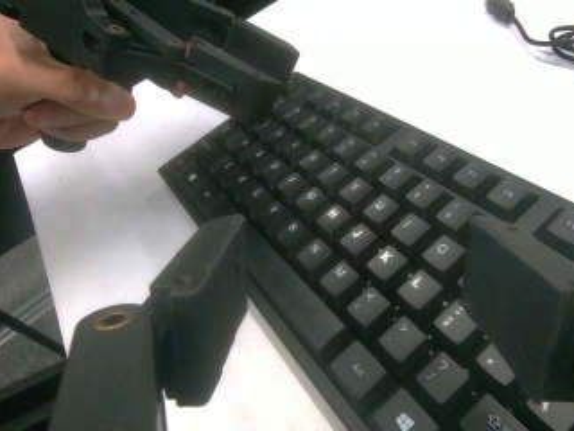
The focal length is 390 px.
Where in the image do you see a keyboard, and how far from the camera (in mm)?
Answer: column 363, row 216, 186 millimeters
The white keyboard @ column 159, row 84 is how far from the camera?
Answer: The camera can't see the white keyboard from here.
